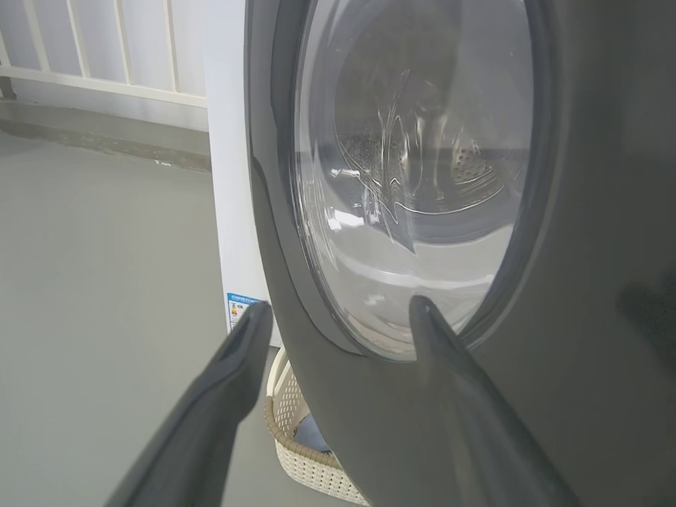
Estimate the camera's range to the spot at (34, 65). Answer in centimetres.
107.2 cm.
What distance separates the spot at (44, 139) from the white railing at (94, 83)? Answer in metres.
0.282 m.
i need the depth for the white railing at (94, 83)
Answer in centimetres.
108.1 cm.
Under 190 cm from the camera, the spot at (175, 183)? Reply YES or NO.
YES.
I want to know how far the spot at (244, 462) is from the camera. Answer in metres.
0.490 m.
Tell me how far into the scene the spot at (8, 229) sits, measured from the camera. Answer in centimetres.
81.1 cm.
